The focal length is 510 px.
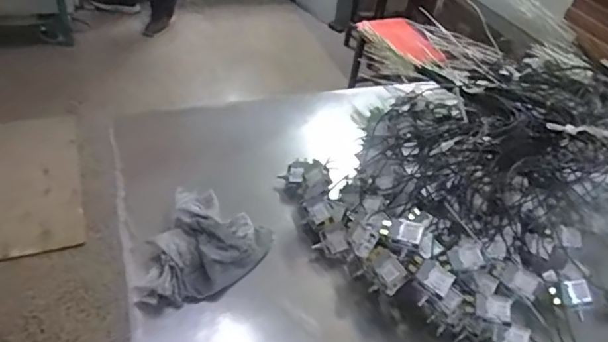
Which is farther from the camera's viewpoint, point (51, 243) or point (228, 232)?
point (51, 243)

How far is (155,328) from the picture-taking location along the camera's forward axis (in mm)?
652

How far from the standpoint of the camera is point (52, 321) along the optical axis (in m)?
1.437

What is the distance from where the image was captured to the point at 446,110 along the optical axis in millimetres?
1024

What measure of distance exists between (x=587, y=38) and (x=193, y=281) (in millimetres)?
1313

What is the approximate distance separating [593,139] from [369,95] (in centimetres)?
47.6

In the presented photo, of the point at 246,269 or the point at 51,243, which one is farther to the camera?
the point at 51,243

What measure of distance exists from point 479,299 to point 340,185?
11.06 inches

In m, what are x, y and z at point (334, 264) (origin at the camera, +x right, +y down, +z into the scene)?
(0.046, 0.139, 0.760)

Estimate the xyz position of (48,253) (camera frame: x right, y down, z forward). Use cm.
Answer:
(-80.2, 25.9, 159.5)

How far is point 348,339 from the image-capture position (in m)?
0.744

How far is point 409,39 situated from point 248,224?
1534mm

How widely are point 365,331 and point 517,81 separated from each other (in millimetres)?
620

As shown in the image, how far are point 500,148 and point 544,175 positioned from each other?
0.081m

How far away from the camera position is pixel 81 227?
1757 millimetres

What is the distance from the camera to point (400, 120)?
38.84 inches

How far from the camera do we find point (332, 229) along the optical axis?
74.6 cm

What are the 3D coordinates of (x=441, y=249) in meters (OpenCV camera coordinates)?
(0.182, 0.104, 0.672)

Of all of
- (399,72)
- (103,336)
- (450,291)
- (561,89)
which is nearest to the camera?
(450,291)

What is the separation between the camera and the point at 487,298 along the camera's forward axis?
64.3 centimetres

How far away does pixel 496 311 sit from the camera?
63.4 centimetres

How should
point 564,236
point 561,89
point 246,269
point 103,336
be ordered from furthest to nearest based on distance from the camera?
1. point 103,336
2. point 561,89
3. point 564,236
4. point 246,269

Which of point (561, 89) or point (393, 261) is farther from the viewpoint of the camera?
point (561, 89)
